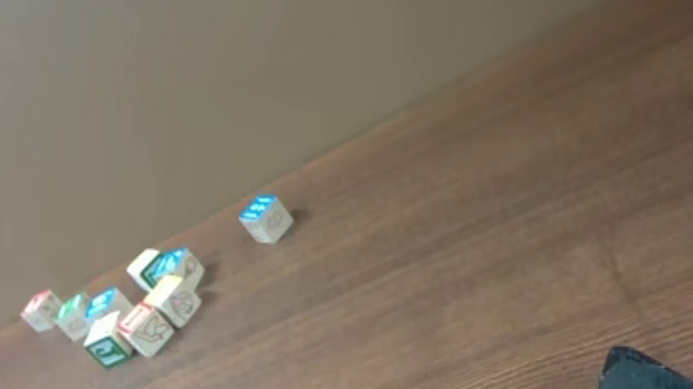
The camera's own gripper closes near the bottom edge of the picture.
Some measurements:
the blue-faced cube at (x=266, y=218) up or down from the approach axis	down
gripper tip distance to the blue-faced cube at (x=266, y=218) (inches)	17.6
